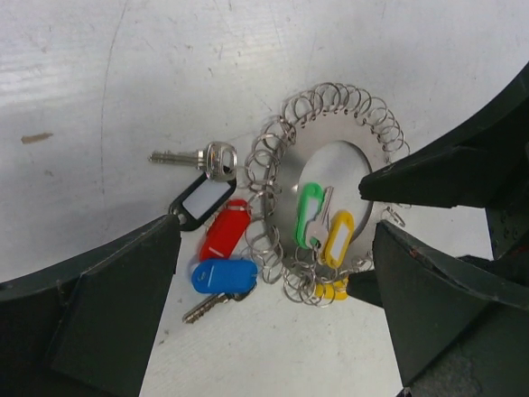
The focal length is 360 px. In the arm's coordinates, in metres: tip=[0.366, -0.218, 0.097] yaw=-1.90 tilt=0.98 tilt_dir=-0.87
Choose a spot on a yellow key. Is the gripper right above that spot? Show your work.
Yellow key: at (341, 227)
Where the gripper would land: (199, 203)
Gap right in the picture ≈ 0.117 m
Gap up in the picture ≈ -0.029 m
Picture right, in the arm's axes = (cos(yaw), sin(yaw)) = (cos(-1.90), sin(-1.90)) = (-0.323, -0.946)
Picture up, in the arm's axes = (-sin(yaw), cos(yaw)) = (0.946, -0.323)
Move = gap right · picture right + gap up · picture up = 0.117 · (-0.323, -0.946) + (-0.029) · (0.946, -0.323) = (-0.065, -0.101) m
New position = tip + move = (0.366, -0.218) + (-0.065, -0.101) = (0.301, -0.319) m
Distance to move = √((-0.065)² + (-0.101)²) = 0.120 m
Lined up (within 0.02 m)? 0.120 ≥ 0.02, so no
